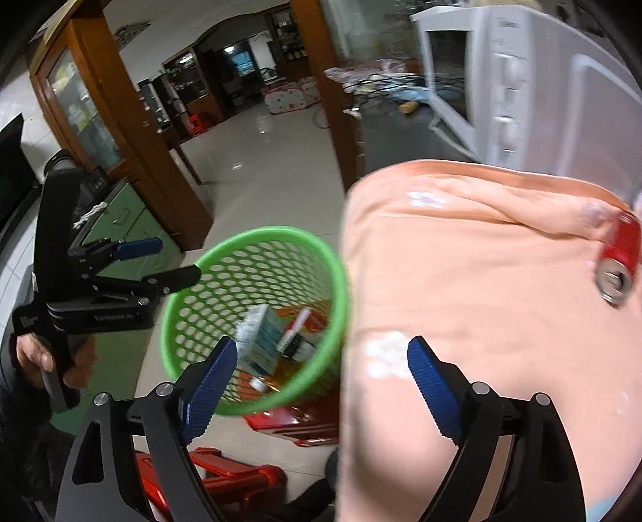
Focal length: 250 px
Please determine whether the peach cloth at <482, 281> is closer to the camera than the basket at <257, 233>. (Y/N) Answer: Y
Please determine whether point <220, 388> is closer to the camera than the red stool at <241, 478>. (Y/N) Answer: Y
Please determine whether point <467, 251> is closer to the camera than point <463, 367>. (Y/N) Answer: N
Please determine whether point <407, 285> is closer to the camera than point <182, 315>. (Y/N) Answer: Y
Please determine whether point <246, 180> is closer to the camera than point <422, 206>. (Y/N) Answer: N
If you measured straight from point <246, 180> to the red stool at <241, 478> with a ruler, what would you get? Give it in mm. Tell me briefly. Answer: 2149 mm or so.
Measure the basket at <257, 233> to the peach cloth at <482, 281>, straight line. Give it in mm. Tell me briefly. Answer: Somewhere around 304 mm.
